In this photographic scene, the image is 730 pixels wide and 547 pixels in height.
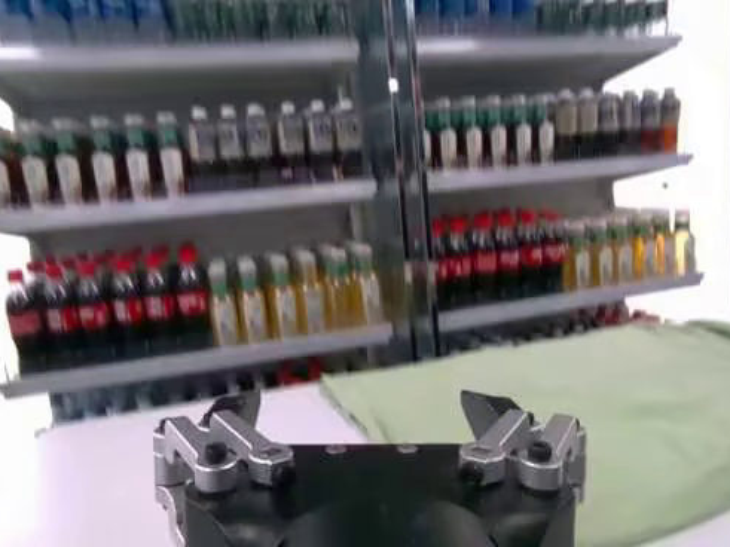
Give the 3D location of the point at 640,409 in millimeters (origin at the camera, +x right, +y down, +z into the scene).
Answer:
(231, 115, 426)

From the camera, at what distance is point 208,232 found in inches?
38.73

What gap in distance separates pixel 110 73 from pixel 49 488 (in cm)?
67.5

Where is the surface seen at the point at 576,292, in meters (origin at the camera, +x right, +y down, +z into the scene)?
(0.423, 0.038, 1.016)

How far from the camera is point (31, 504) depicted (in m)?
0.34

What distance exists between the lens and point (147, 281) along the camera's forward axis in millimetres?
798

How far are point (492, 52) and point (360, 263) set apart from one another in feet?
1.53

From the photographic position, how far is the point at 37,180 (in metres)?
0.75

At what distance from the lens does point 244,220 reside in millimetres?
1006

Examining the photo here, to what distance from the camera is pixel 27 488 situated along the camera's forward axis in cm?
35.7

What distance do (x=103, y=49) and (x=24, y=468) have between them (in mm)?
646

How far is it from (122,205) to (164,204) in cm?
6.4

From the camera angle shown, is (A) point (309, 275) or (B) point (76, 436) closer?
(B) point (76, 436)

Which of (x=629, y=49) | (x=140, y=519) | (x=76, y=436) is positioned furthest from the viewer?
(x=629, y=49)

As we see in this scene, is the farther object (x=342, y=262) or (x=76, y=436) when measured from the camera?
(x=342, y=262)

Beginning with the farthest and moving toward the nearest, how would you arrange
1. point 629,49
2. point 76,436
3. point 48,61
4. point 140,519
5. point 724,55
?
point 724,55
point 629,49
point 48,61
point 76,436
point 140,519

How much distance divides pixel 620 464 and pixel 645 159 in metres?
0.90

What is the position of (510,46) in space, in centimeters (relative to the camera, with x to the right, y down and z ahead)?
(27.4, -42.8, 94.9)

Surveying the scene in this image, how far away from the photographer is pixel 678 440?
1.243 ft

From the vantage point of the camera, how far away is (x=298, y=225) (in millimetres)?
1041

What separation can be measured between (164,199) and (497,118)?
62.6 centimetres

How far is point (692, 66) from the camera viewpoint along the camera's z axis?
1.91 m

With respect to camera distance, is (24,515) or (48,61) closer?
(24,515)
